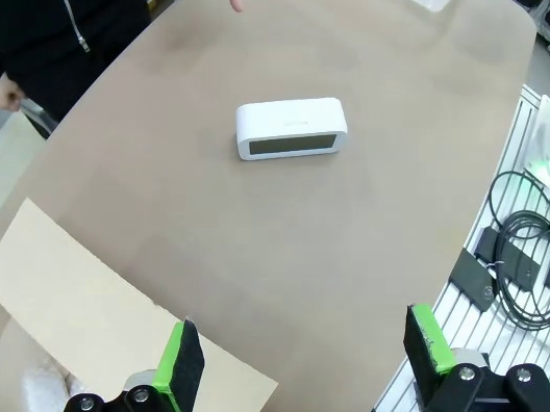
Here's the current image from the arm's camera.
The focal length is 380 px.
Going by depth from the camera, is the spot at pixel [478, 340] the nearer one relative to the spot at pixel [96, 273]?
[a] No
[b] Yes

[a] No

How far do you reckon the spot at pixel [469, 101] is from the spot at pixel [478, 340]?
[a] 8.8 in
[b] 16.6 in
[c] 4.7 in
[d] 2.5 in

[b] 16.6 in

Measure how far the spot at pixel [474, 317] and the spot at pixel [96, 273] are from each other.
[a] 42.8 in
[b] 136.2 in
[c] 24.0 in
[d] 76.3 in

[c] 24.0 in

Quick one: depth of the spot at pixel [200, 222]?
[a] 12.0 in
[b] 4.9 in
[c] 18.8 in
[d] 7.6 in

[c] 18.8 in

